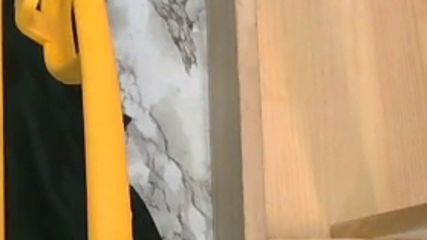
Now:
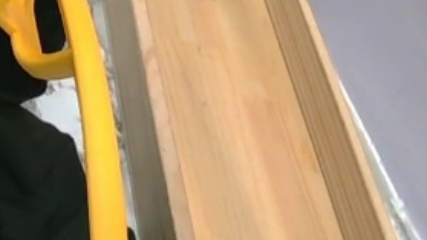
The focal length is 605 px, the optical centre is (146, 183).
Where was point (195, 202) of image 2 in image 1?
[277, 58]
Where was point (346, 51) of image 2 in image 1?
out of view
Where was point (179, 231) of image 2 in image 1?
[244, 97]
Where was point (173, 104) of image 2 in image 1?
out of view
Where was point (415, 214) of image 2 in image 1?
out of view
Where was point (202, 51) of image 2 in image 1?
out of view
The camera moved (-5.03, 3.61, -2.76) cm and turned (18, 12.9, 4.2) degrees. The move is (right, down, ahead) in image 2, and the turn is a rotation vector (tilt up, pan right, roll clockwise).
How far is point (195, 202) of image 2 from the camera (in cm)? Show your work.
Same point in image 1: (277, 58)
Lens distortion: small
Without the rotation = (277, 58) rotated by (-18, -12.9, -4.2) degrees = (135, 247)
Parallax in x = 135 - 195 = -60 px
Pixels from centre = 135 - 146 = -11 px
Depth = (focal length * move right - pixels from centre * move ahead) / parallax = (605 * (-5.03) - (-11) * (-2.76)) / (-60) = (-3043.15 - 30.36) / (-60) = -3073.51 / (-60) = 51.2 cm
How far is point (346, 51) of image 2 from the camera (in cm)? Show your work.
Same point in image 1: out of view, so can't triangulate
Estimated depth: about 73.3 cm
